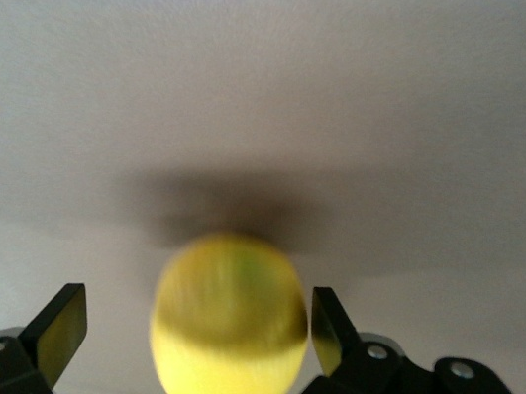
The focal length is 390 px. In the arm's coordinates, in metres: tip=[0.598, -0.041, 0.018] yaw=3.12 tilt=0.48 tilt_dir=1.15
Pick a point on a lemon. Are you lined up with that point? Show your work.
Lemon: at (230, 320)
Spot straight below the gripper: (199, 305)
Offset right in the image: about 0.018 m
Offset up in the image: about 0.022 m (as if seen from straight overhead; perspective puts the point's pixel below the landing spot)
Image right, in the arm's axes = (cos(yaw), sin(yaw)) = (cos(3.12), sin(3.12)) = (-1.000, 0.022)
Image up, in the arm's axes = (-sin(yaw), cos(yaw)) = (-0.022, -1.000)
Move = offset right * image right + offset up * image up = 0.018 * (-1.000, 0.022) + 0.022 * (-0.022, -1.000) = (-0.018, -0.022) m
Goal = tip + move = (0.598, -0.041) + (-0.018, -0.022) = (0.580, -0.063) m
Length of the move = sqrt((-0.018)^2 + (-0.022)^2) = 0.028 m
Lined up (within 0.02 m)? 0.028 >= 0.02, so no
